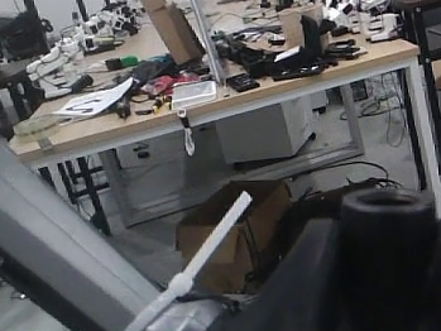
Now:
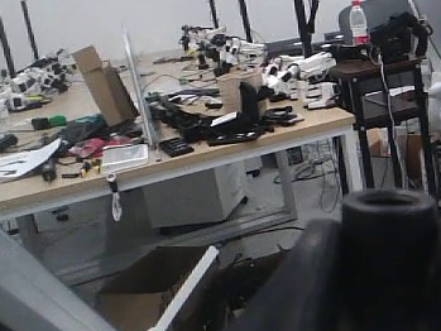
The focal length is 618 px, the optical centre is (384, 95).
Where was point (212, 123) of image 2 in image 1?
[276, 58]
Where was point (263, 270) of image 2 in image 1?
[332, 203]
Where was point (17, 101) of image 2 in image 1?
[89, 42]
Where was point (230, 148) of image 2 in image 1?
[295, 82]
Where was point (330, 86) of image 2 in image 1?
[392, 17]
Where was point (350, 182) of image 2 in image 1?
[416, 116]
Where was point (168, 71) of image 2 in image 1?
[232, 10]
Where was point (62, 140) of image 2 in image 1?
[134, 79]
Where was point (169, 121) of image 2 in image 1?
[235, 58]
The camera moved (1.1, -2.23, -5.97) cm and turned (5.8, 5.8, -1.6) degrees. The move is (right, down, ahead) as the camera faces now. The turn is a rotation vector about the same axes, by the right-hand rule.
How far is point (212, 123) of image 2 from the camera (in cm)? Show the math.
In image 1: (276, 58)
Lens distortion: small
Corrected for the turn = (276, 58) rotated by (-5.8, -5.8, 1.6) degrees = (210, 117)
Shift in y = 117 - 123 = -6 px, too small to triangulate
Depth by eye: about 192.8 cm
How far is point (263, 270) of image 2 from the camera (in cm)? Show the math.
In image 1: (332, 203)
Lens distortion: small
Corrected for the turn = (332, 203) rotated by (-5.8, -5.8, 1.6) degrees = (262, 268)
Shift in y = 268 - 270 = -2 px, too small to triangulate
Depth by eye: about 218.8 cm
